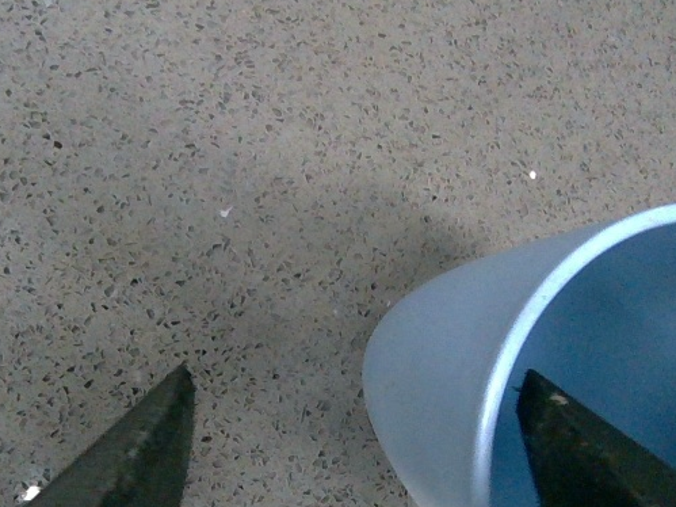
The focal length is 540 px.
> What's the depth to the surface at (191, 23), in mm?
~191 millimeters
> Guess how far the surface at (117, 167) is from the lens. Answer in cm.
~17 centimeters
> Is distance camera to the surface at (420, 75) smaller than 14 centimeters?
no
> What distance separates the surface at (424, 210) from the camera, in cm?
~20 centimeters
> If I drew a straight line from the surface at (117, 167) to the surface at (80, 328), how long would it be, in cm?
~5 centimeters
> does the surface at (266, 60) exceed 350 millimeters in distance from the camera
no
